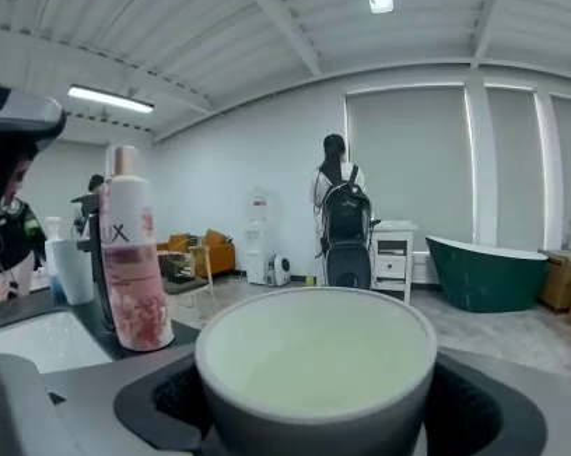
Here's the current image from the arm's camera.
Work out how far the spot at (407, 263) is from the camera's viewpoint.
about 2.738 m
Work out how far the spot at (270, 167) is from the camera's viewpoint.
about 4.668 m
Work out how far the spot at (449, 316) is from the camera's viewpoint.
about 2.259 m
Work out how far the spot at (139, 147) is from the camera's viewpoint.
about 5.995 m
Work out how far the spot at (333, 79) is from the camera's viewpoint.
about 3.844 m
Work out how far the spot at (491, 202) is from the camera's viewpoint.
about 2.623 m
